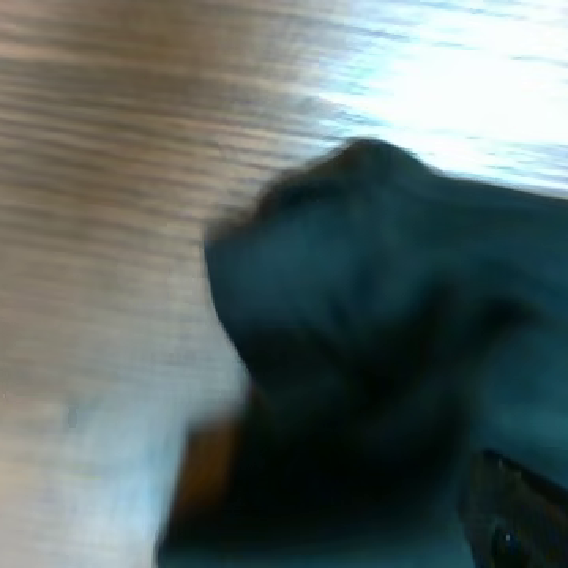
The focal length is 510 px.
> What's the lateral misalignment of the garment seen at (x=461, y=316) relative to the jaws, in millimetres?
Seen from the wrist camera, the garment seen at (x=461, y=316) is offset from the fingertips by 60 millimeters to the right.
> Estimate the camera's range to the garment seen at (x=461, y=316). Report lengths in millimetres.
The garment seen at (x=461, y=316) is at a depth of 126 millimeters.
> In the gripper frame, how far must I translate up or down so I'm aligned with the garment seen at (x=461, y=316), in millimetres?
In the end effector frame, the vertical misalignment between the approach axis and the garment seen at (x=461, y=316) is 10 millimeters up.
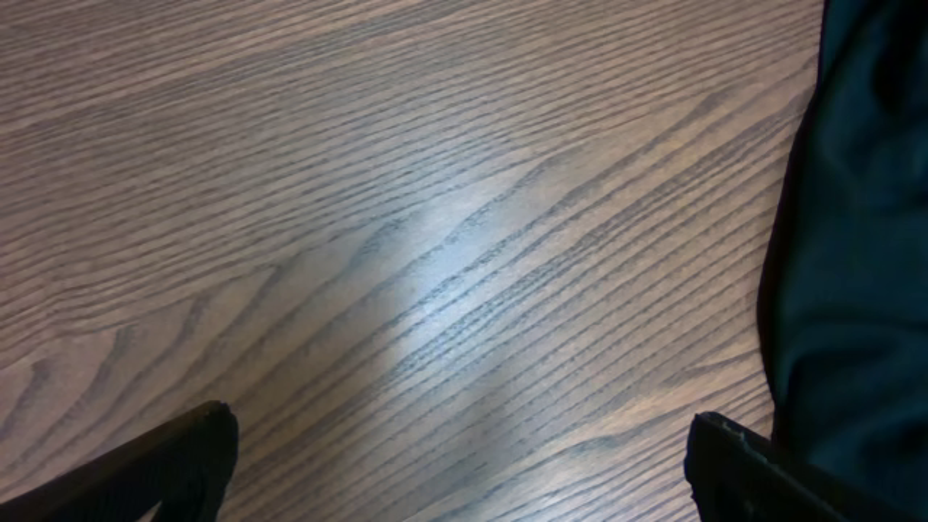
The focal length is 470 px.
> What's the lateral misalignment of the garment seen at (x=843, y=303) relative to the jaws, in millimetres?
Seen from the wrist camera, the garment is offset from the fingertips by 190 millimeters to the right.
> Estimate the camera's range to the garment. Report lengths in millimetres.
The garment is at a depth of 233 millimeters.
